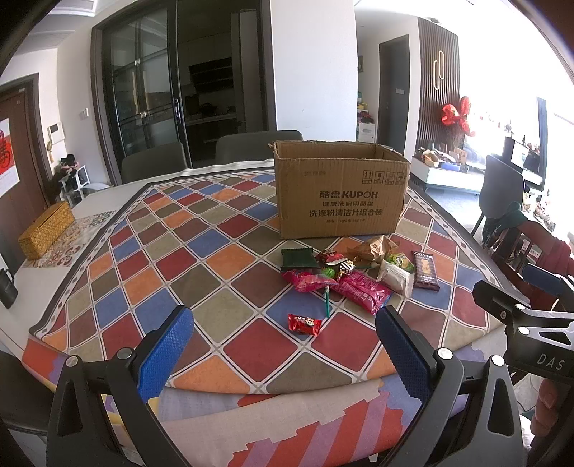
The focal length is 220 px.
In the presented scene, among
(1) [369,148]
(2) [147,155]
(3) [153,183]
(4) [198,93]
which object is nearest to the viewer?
(1) [369,148]

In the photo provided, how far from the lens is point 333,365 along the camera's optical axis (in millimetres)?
212

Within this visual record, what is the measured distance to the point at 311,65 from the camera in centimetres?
113.3

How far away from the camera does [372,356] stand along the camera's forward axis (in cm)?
21.5

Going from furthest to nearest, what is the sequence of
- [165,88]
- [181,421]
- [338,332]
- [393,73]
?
[393,73] → [165,88] → [338,332] → [181,421]

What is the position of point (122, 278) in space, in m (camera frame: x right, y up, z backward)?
(-0.306, -0.065, -0.333)

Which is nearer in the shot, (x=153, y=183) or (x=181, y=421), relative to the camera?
(x=181, y=421)

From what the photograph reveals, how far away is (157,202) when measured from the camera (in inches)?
23.13

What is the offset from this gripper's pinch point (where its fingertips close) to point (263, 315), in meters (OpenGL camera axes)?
(-0.028, -0.058, -0.147)

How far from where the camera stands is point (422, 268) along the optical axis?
0.313m

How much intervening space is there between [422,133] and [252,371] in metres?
2.915

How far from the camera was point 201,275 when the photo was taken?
0.338m

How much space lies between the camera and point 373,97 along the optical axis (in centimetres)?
289.2

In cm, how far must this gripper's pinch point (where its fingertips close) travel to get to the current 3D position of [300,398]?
13.6

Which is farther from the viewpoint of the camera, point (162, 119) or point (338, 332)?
point (162, 119)

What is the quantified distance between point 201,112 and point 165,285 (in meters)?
3.652

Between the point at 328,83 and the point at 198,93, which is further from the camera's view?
the point at 198,93

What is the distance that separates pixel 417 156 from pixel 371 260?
8.318 ft

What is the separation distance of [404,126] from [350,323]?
3373mm

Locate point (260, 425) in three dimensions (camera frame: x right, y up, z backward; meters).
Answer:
(-0.024, -0.178, -0.163)

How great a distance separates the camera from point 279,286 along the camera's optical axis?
1.037 ft

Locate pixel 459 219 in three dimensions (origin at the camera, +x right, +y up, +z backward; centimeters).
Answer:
(183.0, 26.2, -177.3)

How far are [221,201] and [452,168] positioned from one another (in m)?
2.626

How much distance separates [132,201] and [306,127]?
4.120 feet

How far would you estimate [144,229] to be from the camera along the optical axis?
1.522 ft

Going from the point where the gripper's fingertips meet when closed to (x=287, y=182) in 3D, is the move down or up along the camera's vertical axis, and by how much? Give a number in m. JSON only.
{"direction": "up", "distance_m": 0.129}

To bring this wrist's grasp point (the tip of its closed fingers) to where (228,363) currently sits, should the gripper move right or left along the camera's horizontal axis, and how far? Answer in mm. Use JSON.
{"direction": "left", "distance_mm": 64}
